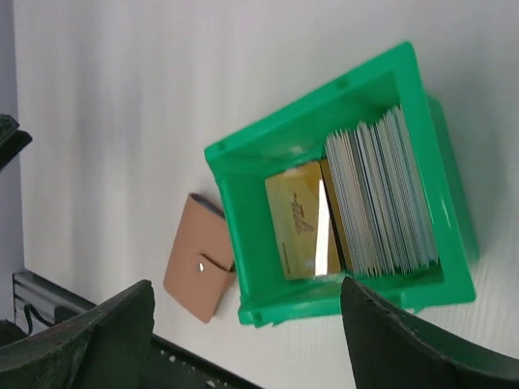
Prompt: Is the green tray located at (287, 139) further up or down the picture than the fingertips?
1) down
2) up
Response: 2

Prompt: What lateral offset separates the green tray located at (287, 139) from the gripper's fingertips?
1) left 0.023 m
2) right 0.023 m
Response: 2

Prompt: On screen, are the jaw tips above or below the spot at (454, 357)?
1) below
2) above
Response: 2

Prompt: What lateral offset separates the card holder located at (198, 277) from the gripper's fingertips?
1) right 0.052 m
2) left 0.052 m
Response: 2

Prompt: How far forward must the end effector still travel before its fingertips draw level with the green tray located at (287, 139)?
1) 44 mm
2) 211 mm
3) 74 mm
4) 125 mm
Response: 4

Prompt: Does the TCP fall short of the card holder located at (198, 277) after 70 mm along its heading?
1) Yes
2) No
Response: 1

